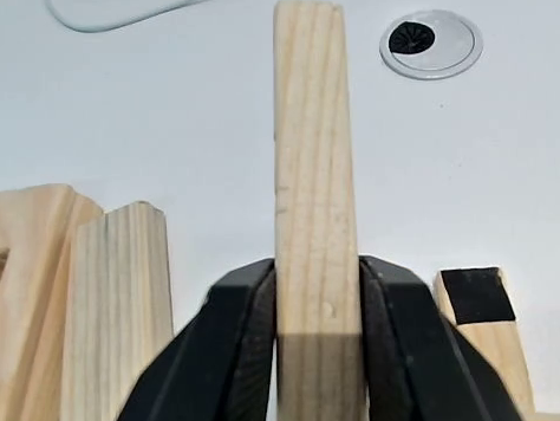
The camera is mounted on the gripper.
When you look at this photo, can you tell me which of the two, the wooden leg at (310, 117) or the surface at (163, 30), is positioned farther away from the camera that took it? The surface at (163, 30), by depth.
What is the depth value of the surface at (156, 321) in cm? The surface at (156, 321) sits about 14.7cm away.
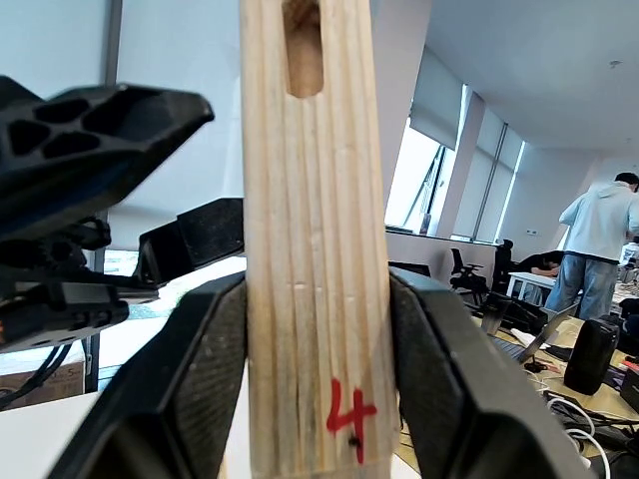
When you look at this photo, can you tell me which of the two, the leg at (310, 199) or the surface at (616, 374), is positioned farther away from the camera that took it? The surface at (616, 374), by depth.
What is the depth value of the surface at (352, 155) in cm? The surface at (352, 155) sits about 8.7cm away.
